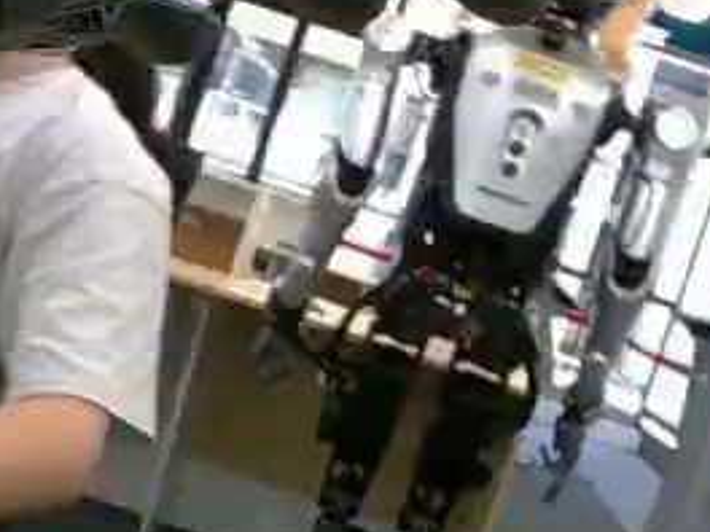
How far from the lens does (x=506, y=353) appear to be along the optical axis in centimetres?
222.8

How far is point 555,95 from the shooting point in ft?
6.887

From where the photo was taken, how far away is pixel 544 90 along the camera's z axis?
82.72 inches

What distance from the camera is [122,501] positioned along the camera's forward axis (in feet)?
9.588

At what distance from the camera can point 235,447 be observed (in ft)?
9.561
